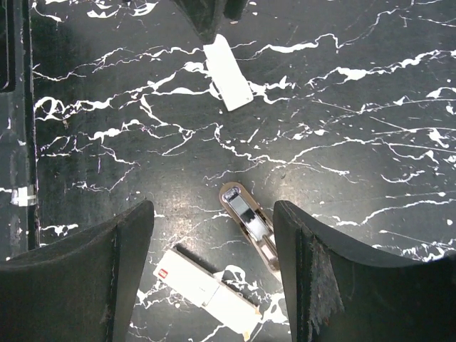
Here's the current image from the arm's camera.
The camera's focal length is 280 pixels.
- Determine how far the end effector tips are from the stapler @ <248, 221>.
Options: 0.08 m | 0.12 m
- 0.12 m
